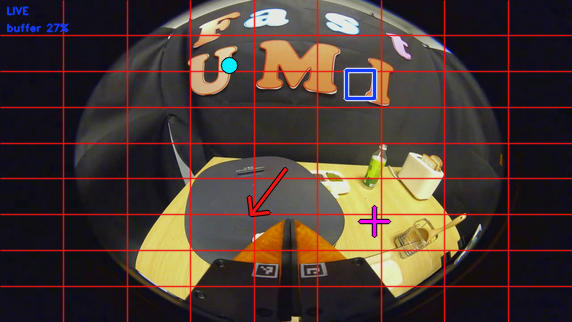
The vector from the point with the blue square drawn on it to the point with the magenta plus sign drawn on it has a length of 63.5 centimeters.
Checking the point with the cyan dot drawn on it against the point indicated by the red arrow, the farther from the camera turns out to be the point with the cyan dot drawn on it.
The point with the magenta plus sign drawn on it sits 33.4 centimeters from the camera.
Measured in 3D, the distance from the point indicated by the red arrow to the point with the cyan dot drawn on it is 68.5 centimeters.
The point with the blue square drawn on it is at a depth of 49.8 centimeters.
